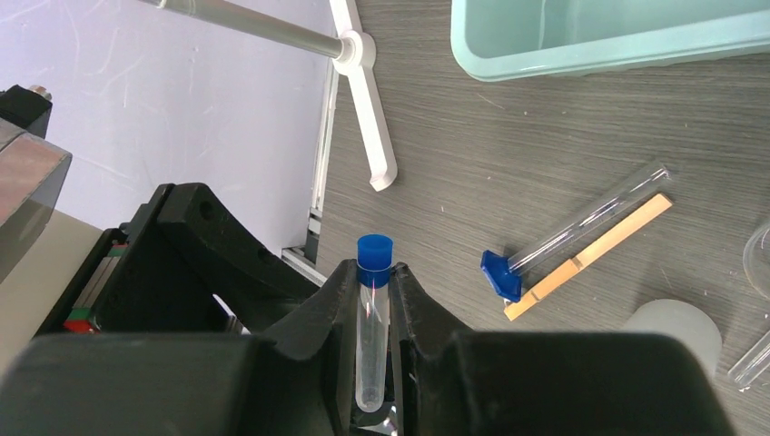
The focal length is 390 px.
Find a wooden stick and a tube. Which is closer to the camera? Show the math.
Wooden stick: at (658, 203), depth ~ 30.2 cm
Tube: at (375, 244), depth ~ 13.6 cm
Comparison: 13.6 < 30.2
Closer: tube
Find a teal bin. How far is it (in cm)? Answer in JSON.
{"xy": [519, 38], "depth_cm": 30.3}
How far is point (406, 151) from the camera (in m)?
0.49
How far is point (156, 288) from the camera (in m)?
0.14
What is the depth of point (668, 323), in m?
0.27
